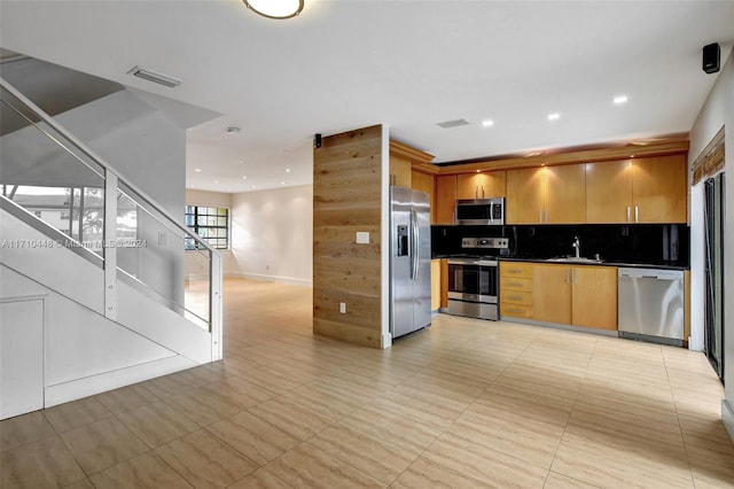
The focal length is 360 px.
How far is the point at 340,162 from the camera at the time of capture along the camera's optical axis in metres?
4.50

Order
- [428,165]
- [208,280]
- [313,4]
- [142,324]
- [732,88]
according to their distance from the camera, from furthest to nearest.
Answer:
[428,165], [208,280], [142,324], [732,88], [313,4]

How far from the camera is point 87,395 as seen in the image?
2908 mm

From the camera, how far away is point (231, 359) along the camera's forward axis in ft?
12.4

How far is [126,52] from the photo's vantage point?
98.5 inches

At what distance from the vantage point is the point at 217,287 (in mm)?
3719

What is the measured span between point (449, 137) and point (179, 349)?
390 centimetres

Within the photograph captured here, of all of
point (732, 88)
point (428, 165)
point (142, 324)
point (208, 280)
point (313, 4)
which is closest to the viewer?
point (313, 4)

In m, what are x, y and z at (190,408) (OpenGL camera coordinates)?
(-1.34, -1.25, -2.73)

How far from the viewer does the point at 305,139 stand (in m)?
4.81

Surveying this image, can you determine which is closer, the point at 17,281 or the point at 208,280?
the point at 17,281

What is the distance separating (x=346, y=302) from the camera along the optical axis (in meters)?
4.43

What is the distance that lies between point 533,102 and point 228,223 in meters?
9.85

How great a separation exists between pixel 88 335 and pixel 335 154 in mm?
3109

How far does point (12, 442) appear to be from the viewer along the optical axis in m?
2.26

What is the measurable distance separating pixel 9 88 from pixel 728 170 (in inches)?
189

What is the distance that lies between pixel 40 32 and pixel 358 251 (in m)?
3.18

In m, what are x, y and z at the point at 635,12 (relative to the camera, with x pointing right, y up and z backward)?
(1.52, 1.31, -2.02)

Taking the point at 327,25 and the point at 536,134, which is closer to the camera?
the point at 327,25

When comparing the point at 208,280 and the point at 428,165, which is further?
the point at 428,165

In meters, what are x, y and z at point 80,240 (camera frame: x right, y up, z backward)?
(-2.70, 0.04, -3.38)

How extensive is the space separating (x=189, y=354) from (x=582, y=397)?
3584 mm

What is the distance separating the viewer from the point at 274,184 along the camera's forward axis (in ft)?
29.9
